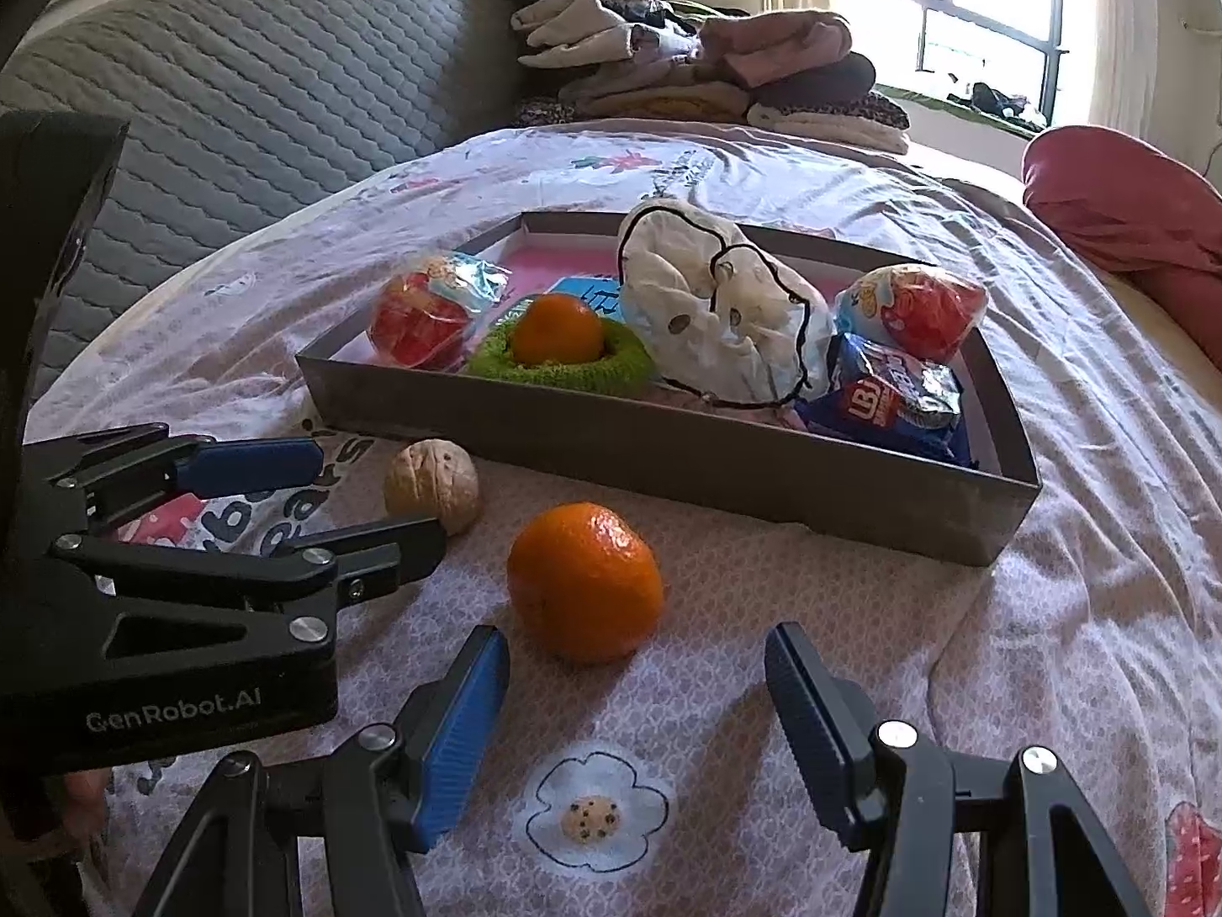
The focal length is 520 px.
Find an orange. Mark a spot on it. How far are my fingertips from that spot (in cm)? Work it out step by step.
Where the fingertips would meet: at (645, 643), depth: about 12.9 cm
Orange: at (587, 589), depth: about 11.5 cm
Forward = object depth - fingertip depth = 11.5 - 12.9 = -1.4 cm
Right of the fingertips: about -1.3 cm
Down from the fingertips: about -1.7 cm
Distance = sqrt(forward^2 + right^2 + down^2) = sqrt((-1.4)^2 + (-1.3)^2 + (-1.7)^2) = 2.6 cm
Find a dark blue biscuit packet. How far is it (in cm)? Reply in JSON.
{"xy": [891, 400], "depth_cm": 15.8}
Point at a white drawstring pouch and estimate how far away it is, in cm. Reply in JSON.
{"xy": [732, 327], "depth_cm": 19.2}
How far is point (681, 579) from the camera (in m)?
0.147
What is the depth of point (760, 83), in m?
0.848
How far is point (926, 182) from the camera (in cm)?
55.3
